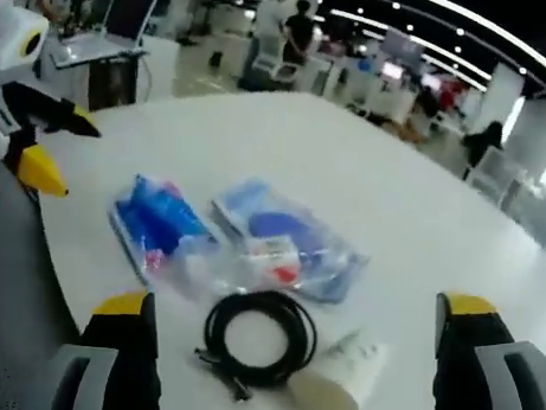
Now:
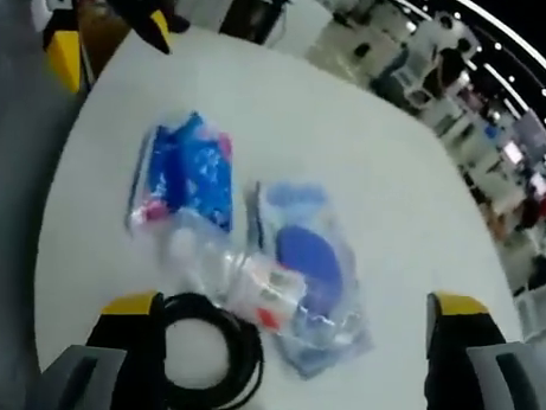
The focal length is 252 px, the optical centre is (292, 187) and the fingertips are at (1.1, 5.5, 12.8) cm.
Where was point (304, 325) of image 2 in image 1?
[311, 264]
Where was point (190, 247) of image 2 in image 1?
[202, 265]
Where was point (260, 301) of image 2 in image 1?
[273, 263]
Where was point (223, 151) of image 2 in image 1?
[173, 193]
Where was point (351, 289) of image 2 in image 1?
[323, 231]
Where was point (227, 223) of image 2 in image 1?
[212, 237]
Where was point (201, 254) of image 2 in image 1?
[212, 265]
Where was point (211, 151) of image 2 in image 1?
[166, 197]
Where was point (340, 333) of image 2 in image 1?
[337, 256]
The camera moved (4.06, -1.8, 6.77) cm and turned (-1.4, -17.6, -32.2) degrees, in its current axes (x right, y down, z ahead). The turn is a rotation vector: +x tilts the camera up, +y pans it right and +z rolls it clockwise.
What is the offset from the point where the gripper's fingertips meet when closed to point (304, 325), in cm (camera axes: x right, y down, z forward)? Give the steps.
In image 1: (311, 264)
Lens distortion: too large to triangulate
Depth ≈ 19.7 cm
Right of the camera ≈ 1.1 cm
Down from the camera ≈ 12.1 cm
From the fingertips = (right, down, depth) - fingertips = (1.1, 12.1, 19.7) - (1.1, 5.5, 12.8) = (0.0, 6.6, 6.9) cm
If I closed now, would that point be between the fingertips? no
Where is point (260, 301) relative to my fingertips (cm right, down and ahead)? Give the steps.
In image 1: (273, 263)
Lens distortion: small
Corrected for the turn = (273, 263) rotated by (1.4, 17.6, 32.2) degrees = (311, 256)
Parallax in x = 311 - 260 = 51 px
Pixels from centre = 311 - 292 = 19 px
Depth = (focal length × move right - pixels from centre × move ahead) / parallax = (252 × 4.06 - 19 × 6.77) / 51 = (1023.12 - 128.63) / 51 = 894.49 / 51 = 17.5 cm
Right of the camera ≈ -2.4 cm
Down from the camera ≈ 8.6 cm
From the fingertips = (right, down, depth) - fingertips = (-2.4, 8.6, 17.5) - (1.1, 5.5, 12.8) = (-3.5, 3.1, 4.7) cm
If I closed now, would that point be between the fingertips? no
